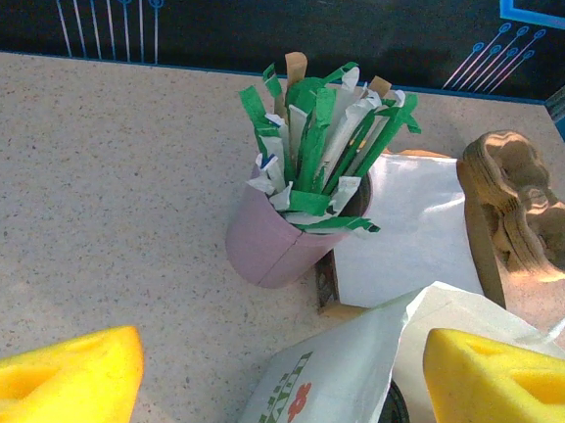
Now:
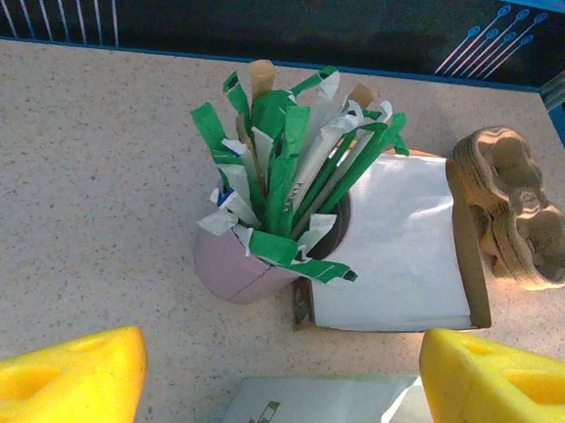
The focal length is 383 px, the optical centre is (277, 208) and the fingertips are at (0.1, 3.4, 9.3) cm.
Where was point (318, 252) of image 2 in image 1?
[346, 213]
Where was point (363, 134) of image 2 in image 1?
[381, 120]
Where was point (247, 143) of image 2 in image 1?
[285, 118]
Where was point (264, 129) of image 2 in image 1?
[299, 106]
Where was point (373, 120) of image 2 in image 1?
[389, 107]
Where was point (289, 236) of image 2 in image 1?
[321, 193]
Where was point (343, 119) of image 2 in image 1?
[364, 101]
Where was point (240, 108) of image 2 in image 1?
[276, 95]
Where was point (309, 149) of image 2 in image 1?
[336, 128]
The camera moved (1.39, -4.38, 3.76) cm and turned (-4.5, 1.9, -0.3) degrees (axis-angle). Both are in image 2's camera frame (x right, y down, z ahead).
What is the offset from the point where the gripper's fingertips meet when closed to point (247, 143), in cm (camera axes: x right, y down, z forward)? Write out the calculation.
In image 1: (285, 118)
Lens distortion: small
Without the rotation = (285, 118) rotated by (4.5, -1.9, 0.3) degrees = (273, 86)
Shift in y = 86 - 143 = -57 px
Pixels from centre = 86 - 208 = -122 px
Depth = (focal length * move down - pixels from centre * move ahead) / shift = (383 * (-4.38) - (-122) * 3.76) / (-57) = (-1677.54 - (-458.72)) / (-57) = -1218.82 / (-57) = 21.4 cm
Right of the camera = (x - centre x) * depth / focal length = (247 - 277) * 21.4 / 383 = -1.7 cm
Down from the camera = (y - centre y) * depth / focal length = (143 - 208) * 21.4 / 383 = -3.6 cm
From the fingertips = (right, down, depth) - fingertips = (-1.7, -3.6, 21.4) - (0.1, 3.4, 9.3) = (-1.8, -7.0, 12.1) cm
Between the fingers? no
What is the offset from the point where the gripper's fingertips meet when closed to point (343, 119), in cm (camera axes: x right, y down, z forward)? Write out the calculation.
In image 1: (364, 101)
Lens distortion: small
Without the rotation = (364, 101) rotated by (4.5, -1.9, 0.3) degrees = (353, 69)
Shift in y = 69 - 119 = -50 px
Pixels from centre = 69 - 208 = -139 px
Depth = (focal length * move down - pixels from centre * move ahead) / shift = (383 * (-4.38) - (-139) * 3.76) / (-50) = (-1677.54 - (-522.64)) / (-50) = -1154.9 / (-50) = 23.1 cm
Right of the camera = (x - centre x) * depth / focal length = (343 - 277) * 23.1 / 383 = 4.0 cm
Down from the camera = (y - centre y) * depth / focal length = (119 - 208) * 23.1 / 383 = -5.4 cm
From the fingertips = (right, down, depth) - fingertips = (4.0, -5.4, 23.1) - (0.1, 3.4, 9.3) = (3.9, -8.8, 13.8) cm
Between the fingers? no
